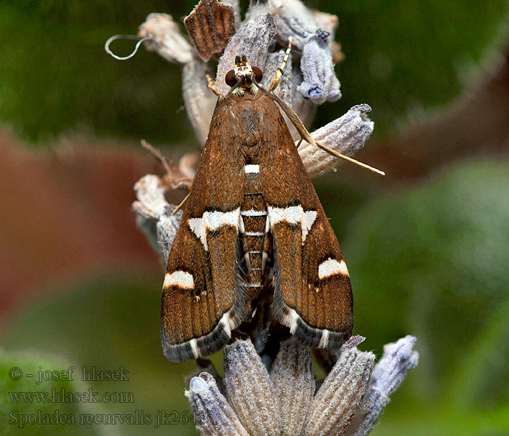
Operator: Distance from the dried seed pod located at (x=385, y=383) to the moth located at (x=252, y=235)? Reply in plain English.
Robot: About 0.3 in, straight-line.
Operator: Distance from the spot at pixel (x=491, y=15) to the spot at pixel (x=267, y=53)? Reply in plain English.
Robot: About 0.6 in, straight-line.
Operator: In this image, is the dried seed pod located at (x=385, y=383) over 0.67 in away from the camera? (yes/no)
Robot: yes
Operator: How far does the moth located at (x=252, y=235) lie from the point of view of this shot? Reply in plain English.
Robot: About 1.5 in from the camera.
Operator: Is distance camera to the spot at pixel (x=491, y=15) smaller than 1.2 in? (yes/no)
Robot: no
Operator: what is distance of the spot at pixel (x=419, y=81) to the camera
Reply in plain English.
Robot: Roughly 2.0 in.
